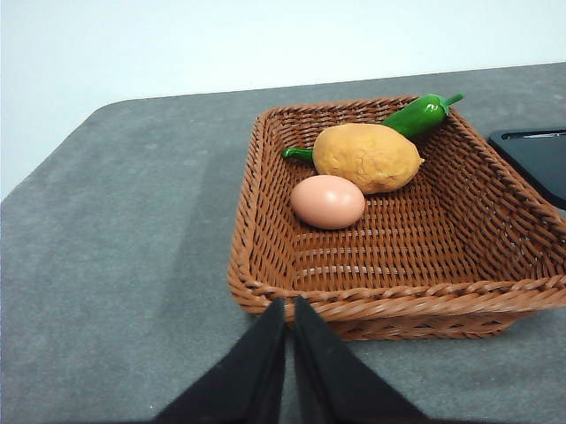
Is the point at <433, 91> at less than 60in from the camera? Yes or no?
yes
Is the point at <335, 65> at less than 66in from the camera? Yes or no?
yes
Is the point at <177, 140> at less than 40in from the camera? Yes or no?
yes
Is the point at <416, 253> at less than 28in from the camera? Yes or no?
yes
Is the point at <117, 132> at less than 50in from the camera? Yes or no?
yes
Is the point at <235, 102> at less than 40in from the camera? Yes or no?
yes
